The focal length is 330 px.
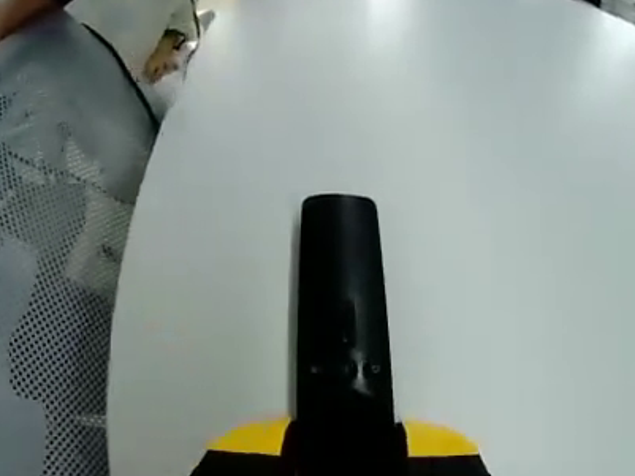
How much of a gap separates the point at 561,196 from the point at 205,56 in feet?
1.140

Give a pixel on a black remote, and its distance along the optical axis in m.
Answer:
(342, 329), 0.118 m

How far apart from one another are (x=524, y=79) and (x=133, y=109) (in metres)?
0.339

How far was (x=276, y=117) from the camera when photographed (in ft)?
0.746

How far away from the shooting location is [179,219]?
7.40 inches

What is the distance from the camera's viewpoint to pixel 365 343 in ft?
0.379

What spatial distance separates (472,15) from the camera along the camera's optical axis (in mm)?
328

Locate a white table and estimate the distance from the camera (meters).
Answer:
(545, 173), 0.181 meters

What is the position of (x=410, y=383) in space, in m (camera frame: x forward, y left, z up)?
(0.129, -0.039, -0.062)

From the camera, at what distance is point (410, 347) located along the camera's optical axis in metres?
0.137

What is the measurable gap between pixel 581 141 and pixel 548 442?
0.727 ft

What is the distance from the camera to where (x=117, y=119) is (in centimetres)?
21.4

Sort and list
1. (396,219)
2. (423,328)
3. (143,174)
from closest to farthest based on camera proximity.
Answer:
1. (423,328)
2. (396,219)
3. (143,174)

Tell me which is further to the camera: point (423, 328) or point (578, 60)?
point (578, 60)

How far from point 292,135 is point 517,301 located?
0.168 metres

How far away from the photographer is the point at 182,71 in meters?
0.289

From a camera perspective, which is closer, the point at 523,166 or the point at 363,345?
the point at 363,345

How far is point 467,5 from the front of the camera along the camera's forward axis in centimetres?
35.0

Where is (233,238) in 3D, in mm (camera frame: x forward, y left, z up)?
(177, 45, 0)
